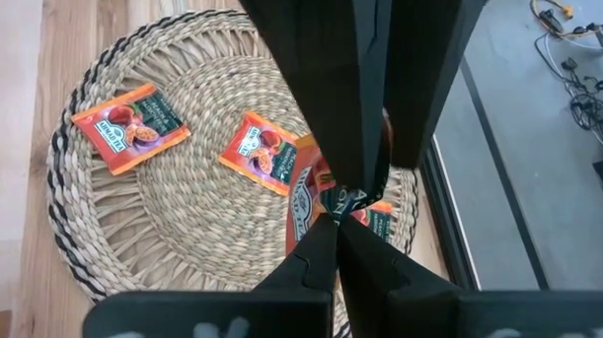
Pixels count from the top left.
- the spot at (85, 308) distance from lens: 24.3 centimeters
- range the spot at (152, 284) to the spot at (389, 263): 24.9 centimeters
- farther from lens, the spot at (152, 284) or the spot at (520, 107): The spot at (520, 107)
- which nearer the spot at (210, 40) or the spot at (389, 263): The spot at (389, 263)
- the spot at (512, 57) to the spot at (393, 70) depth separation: 229.8 centimeters
